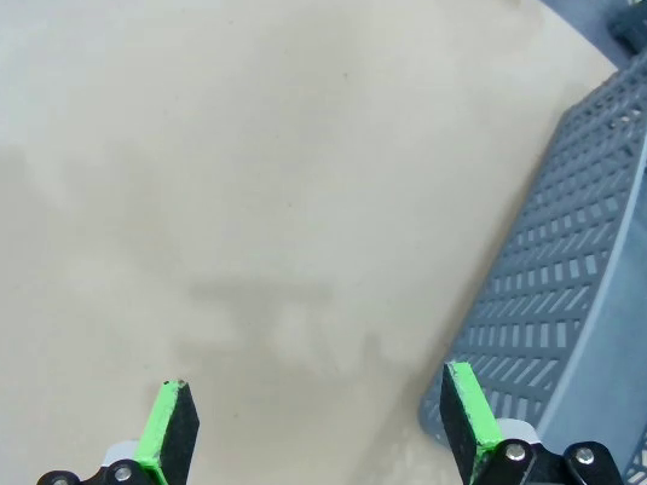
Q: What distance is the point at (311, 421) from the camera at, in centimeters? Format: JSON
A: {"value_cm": 23.9}
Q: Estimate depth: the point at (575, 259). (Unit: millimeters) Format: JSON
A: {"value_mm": 178}
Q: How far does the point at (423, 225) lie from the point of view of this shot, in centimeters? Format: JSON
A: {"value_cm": 27.0}
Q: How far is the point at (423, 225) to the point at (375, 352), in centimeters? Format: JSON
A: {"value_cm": 8.4}
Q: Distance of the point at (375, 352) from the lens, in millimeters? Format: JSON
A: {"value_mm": 252}
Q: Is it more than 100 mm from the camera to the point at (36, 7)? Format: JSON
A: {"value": true}
